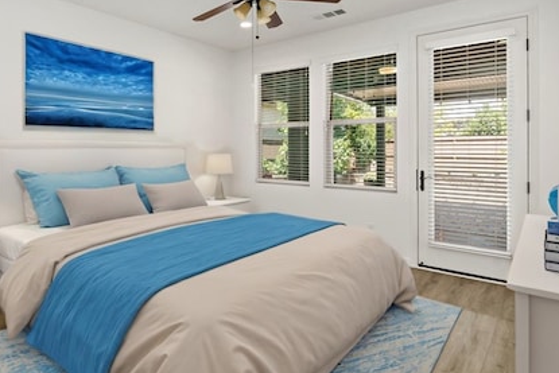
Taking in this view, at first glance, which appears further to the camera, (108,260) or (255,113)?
(255,113)

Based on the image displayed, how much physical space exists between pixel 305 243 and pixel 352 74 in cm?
259

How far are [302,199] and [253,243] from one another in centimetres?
247

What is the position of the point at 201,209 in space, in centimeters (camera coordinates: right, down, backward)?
(-74, 20, -348)

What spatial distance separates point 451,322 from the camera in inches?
115

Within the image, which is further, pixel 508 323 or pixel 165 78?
pixel 165 78

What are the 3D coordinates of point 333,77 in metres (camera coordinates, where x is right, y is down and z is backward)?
(0.64, -1.34, -4.56)

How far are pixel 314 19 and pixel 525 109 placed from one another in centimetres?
217

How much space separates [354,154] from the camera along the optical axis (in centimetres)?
450

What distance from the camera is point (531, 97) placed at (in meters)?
3.49

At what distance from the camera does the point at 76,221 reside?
2.80 m

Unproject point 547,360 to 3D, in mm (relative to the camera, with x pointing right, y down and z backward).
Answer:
(829, 534, -1364)

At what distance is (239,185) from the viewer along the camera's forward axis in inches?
213

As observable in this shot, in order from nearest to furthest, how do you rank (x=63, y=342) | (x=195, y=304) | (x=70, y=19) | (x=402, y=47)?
1. (x=195, y=304)
2. (x=63, y=342)
3. (x=70, y=19)
4. (x=402, y=47)

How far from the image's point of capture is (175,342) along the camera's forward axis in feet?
4.83

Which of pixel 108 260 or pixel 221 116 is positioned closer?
pixel 108 260

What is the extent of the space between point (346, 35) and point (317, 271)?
3163 millimetres

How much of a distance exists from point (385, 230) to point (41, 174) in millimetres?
3475

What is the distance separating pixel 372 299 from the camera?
255 cm

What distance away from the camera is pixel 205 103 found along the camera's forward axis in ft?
16.2

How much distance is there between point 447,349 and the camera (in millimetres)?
2572

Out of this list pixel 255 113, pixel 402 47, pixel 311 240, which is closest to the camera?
pixel 311 240

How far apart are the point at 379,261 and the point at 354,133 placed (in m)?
2.08
